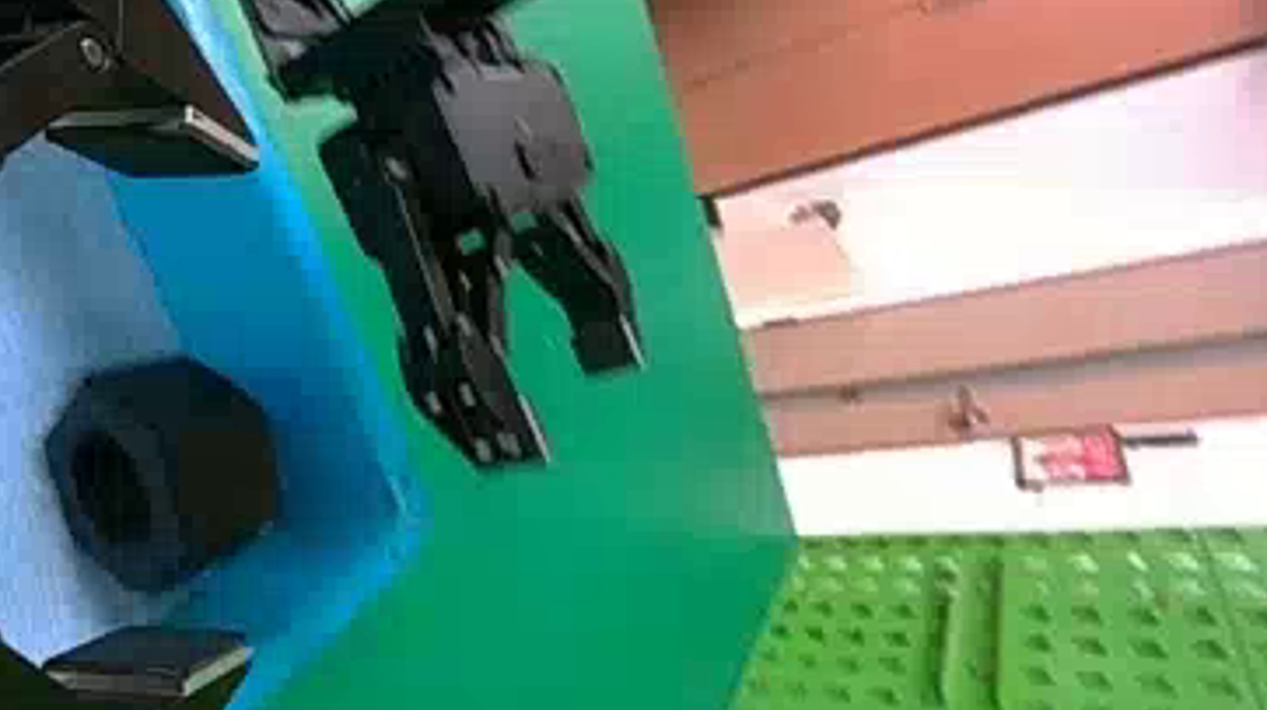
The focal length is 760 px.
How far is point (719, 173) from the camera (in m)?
2.738
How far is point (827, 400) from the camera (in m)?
1.907
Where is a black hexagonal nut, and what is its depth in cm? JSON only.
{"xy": [169, 473], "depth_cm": 31.2}
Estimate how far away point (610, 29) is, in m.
0.849
